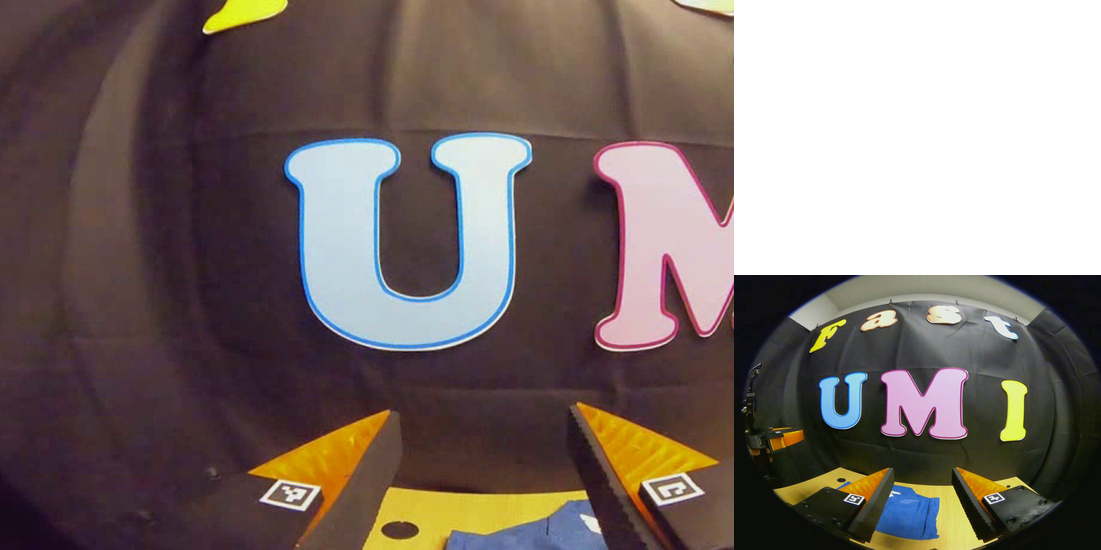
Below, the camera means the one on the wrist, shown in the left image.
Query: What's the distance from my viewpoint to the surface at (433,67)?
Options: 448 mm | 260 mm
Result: 448 mm
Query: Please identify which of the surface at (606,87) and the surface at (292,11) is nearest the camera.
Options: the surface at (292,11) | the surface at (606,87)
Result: the surface at (606,87)
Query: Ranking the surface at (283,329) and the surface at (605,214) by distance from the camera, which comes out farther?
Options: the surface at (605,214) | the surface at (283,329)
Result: the surface at (283,329)
